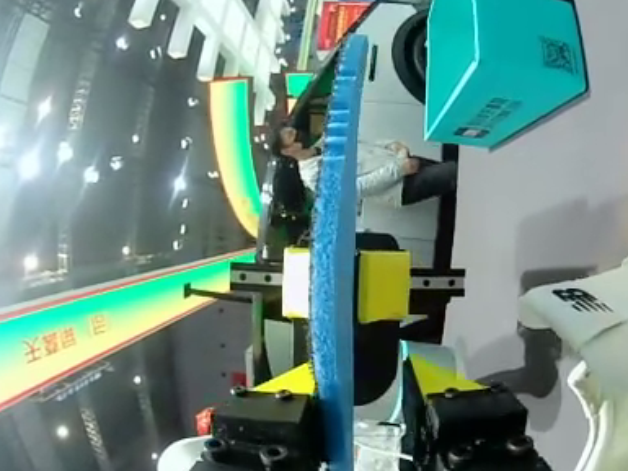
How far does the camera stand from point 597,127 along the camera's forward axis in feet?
0.845

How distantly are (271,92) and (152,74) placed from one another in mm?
2405

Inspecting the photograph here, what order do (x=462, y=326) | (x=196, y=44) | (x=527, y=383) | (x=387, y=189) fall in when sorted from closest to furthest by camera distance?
(x=527, y=383), (x=462, y=326), (x=387, y=189), (x=196, y=44)

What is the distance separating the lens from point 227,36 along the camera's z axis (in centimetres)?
656.7

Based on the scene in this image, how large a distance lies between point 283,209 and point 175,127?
14.890 ft

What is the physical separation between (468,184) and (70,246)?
18.539 ft

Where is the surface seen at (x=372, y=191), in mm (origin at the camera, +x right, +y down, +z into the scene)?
(431, -328, 2526)

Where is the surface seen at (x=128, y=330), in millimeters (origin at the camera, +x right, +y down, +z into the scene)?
(-3324, 1625, 5311)

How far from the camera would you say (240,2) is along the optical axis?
6420mm

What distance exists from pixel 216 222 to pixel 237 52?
3.636 m

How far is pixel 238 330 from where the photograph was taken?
6.523 meters

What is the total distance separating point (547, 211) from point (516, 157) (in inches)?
5.85

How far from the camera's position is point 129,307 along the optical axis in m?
5.365

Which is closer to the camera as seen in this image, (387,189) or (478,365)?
(478,365)

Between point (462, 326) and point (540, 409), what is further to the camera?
point (462, 326)

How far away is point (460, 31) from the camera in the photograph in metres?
0.570

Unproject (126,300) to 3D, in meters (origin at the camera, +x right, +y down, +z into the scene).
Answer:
(-3.295, 1.106, 5.316)

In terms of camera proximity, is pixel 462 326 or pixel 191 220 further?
pixel 191 220

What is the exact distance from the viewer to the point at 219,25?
639.7 cm

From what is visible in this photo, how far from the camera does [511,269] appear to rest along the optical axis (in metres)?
0.493

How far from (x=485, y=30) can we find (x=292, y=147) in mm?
2502

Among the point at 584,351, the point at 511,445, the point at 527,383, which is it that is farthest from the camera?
the point at 527,383

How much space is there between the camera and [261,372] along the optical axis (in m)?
2.874
